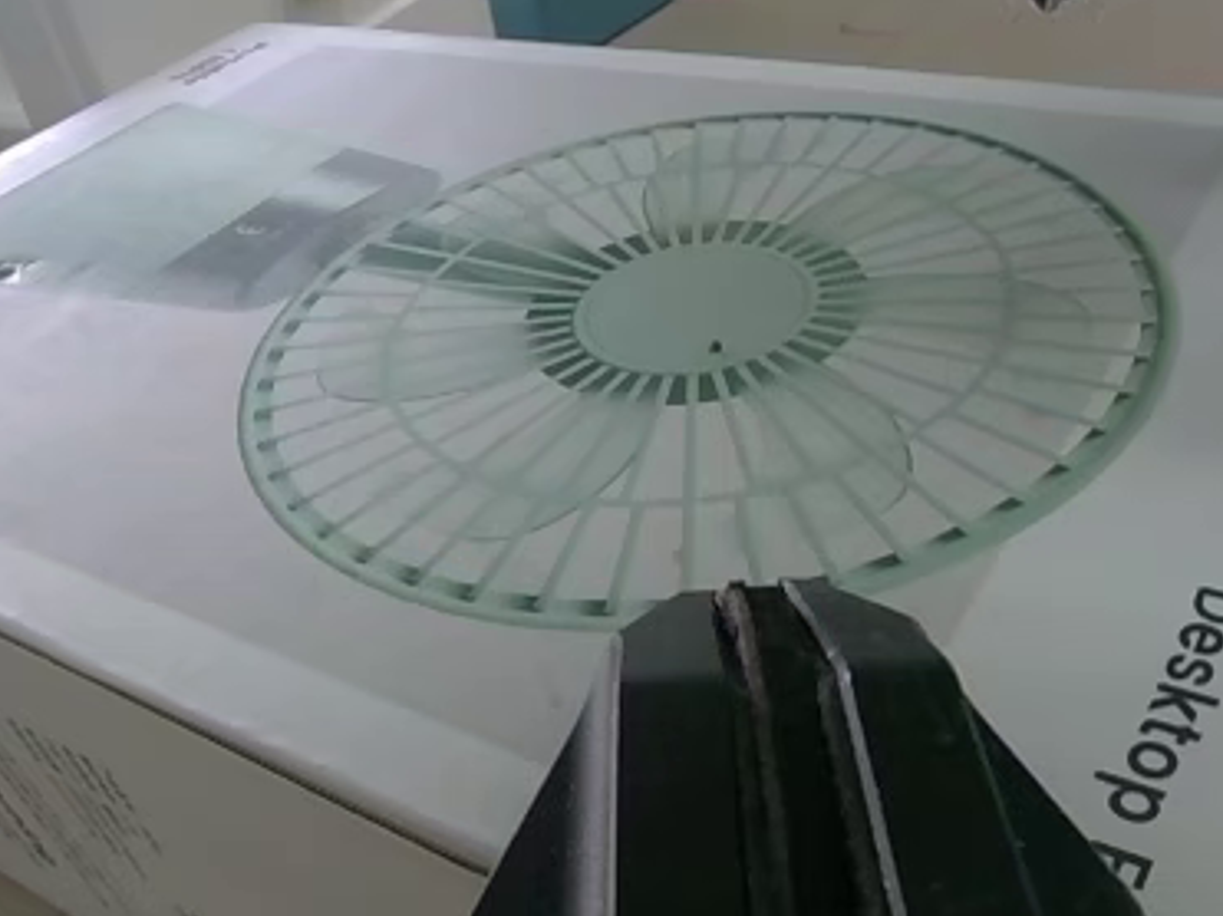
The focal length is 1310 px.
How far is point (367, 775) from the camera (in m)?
0.105
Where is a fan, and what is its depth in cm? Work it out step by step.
Pixel: (677, 354)
Edge pixels: (244, 428), (1162, 302)
Size in the image = √((1162 − 244)² + (428 − 302)²) = 927 px
Physical size ≈ 10.3 cm
Distance = focal length × physical size ÷ size in the image = 1310 × 10.3 ÷ 927 = 14.6 cm
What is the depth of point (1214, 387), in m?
0.130
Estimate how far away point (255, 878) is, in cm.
13.3
